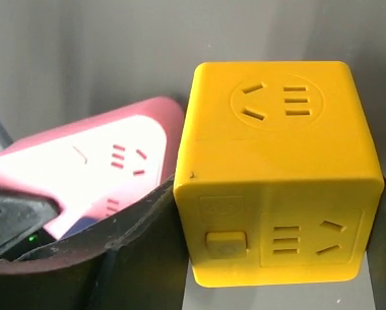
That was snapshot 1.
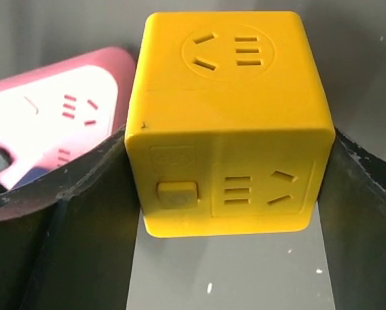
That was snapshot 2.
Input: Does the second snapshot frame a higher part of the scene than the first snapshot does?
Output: no
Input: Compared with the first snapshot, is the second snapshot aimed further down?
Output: yes
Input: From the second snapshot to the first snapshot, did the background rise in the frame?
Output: no
